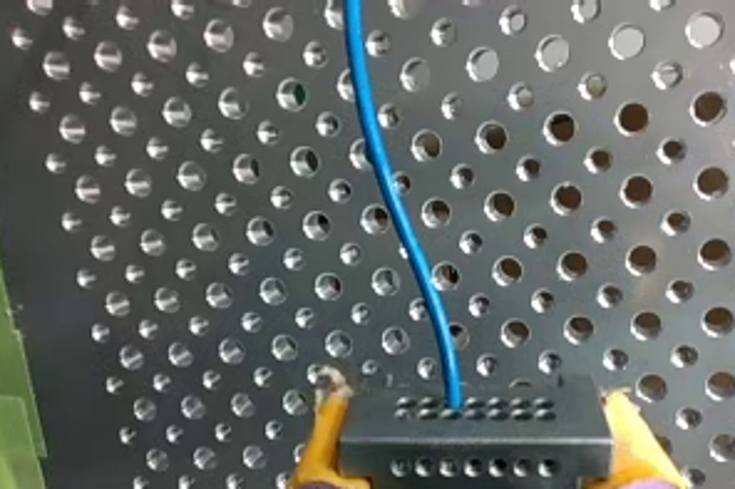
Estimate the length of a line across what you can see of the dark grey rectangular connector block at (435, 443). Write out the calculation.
Physical size ~ 4.0 cm
Edge pixels: (340, 448), (610, 434)
Size in pixels = sqrt((610 - 340)**2 + (448 - 434)**2) = 270 px
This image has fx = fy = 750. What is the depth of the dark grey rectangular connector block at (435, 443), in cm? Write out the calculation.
Depth = focal length * physical size / size in pixels = 750 * 4.0 / 270 = 11.1 cm
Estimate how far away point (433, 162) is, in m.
0.23
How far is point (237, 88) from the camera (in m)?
0.23
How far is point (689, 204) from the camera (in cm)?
21.2
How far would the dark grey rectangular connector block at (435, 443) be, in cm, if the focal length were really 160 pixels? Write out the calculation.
Depth = focal length * physical size / size in pixels = 160 * 4.0 / 270 = 2.4 cm
